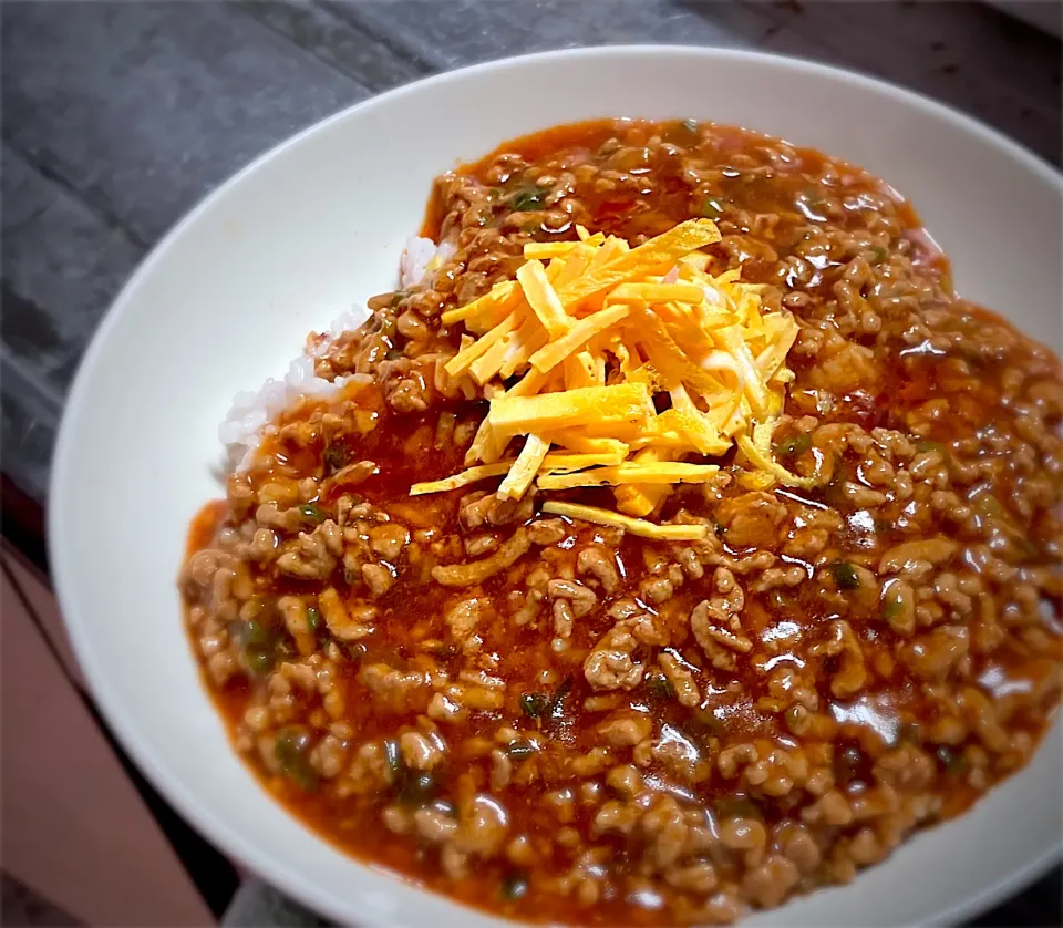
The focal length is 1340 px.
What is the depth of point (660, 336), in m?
0.259
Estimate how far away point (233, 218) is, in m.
0.313
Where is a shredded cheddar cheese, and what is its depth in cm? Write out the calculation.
Location: (623, 375)
Opposite edges: (451, 375), (783, 362)
Size in the image = sqrt((783 - 451)**2 + (375 - 362)**2) = 332 px
Actual size ~ 6.4 cm
Distance from the camera = focal length * actual size / size in the image = 1340 * 6.4 / 332 = 25.8 cm
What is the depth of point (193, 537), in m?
0.292
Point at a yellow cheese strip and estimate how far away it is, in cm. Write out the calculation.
Location: (631, 476)
Opposite edges: (536, 481), (718, 470)
Size in the image = sqrt((718 - 536)**2 + (481 - 470)**2) = 182 px
Actual size ~ 3.4 cm
Distance from the camera = focal length * actual size / size in the image = 1340 * 3.4 / 182 = 25.0 cm
